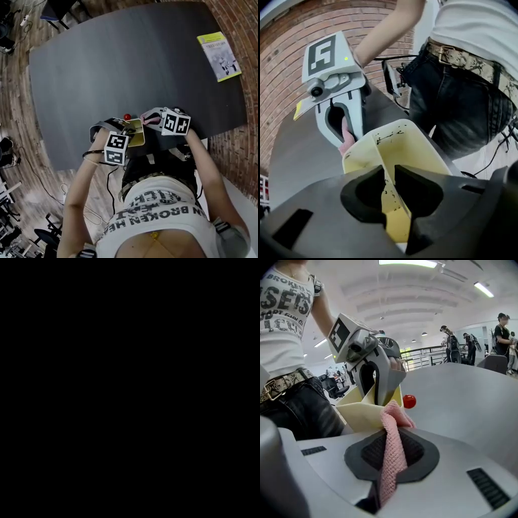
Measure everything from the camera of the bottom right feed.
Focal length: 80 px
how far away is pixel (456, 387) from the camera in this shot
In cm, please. 24.4 cm.
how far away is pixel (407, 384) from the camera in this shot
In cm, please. 41.1 cm.
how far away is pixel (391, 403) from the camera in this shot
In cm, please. 10.7 cm.
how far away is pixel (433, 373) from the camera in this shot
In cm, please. 46.2 cm.
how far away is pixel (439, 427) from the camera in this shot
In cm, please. 13.9 cm.
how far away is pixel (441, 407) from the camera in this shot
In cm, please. 18.6 cm.
